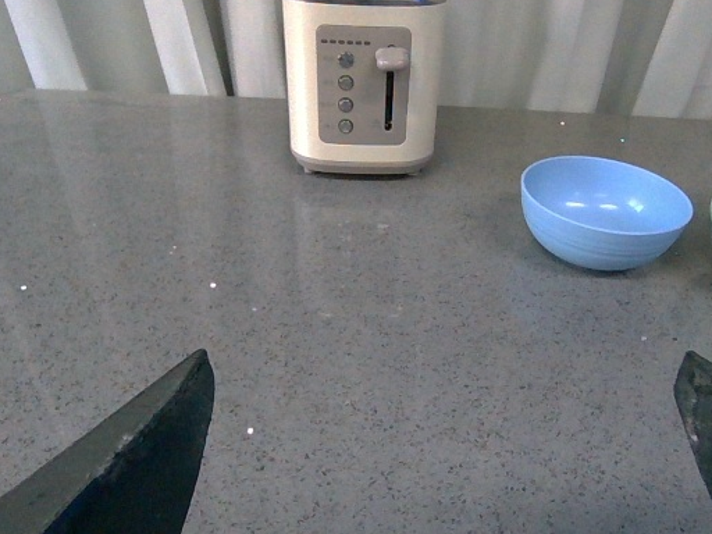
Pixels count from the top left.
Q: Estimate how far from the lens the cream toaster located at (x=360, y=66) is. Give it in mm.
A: The cream toaster located at (x=360, y=66) sits about 501mm away.
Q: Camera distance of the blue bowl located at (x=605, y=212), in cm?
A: I'd say 49.1cm.
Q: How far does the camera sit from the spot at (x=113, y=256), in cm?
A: That's 45.5cm.
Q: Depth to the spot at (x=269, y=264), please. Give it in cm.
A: Approximately 44.7cm.
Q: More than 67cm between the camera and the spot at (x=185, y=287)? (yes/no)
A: no
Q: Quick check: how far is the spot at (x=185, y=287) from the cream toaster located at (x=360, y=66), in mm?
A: Looks like 250mm.
